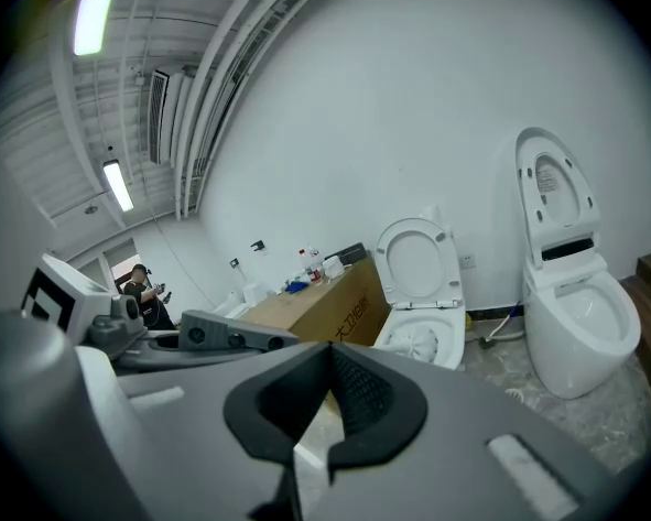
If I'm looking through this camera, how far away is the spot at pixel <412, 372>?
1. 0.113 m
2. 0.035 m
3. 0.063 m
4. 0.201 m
3
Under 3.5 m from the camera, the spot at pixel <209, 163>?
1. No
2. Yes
2
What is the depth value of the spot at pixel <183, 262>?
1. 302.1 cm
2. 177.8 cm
1
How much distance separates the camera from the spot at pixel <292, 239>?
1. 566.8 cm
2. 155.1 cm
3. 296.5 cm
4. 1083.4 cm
2
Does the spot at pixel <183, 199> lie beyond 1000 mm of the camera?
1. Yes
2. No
1
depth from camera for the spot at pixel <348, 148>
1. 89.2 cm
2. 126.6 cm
1
